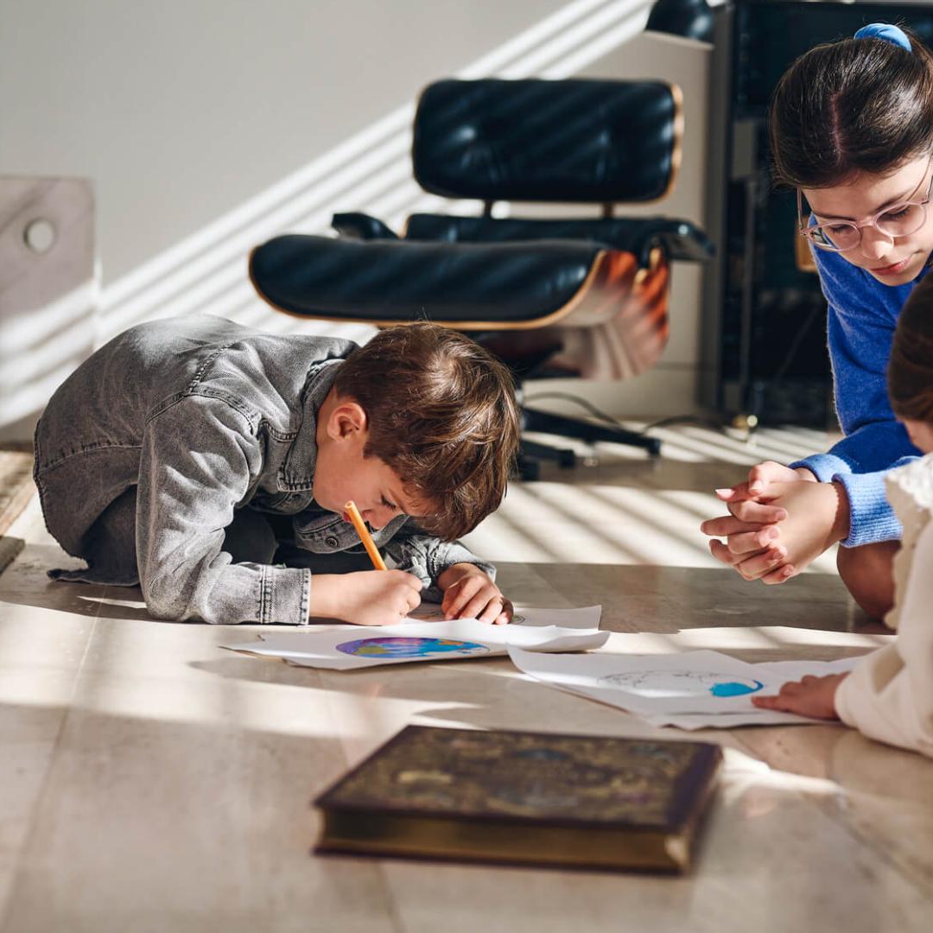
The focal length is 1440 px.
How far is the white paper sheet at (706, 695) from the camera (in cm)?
114.5
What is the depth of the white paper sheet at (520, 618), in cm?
143.3
